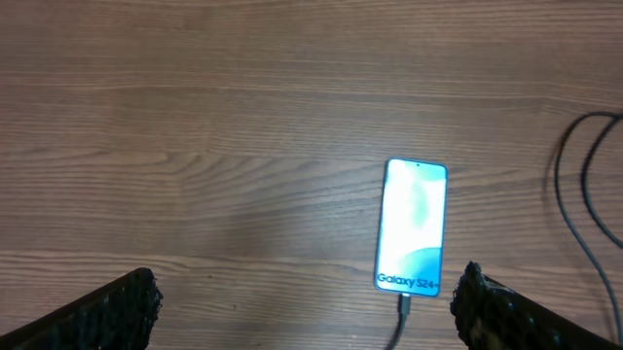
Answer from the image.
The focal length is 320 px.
The phone width?
about 77 millimetres
wondering how long the phone is
about 158 millimetres
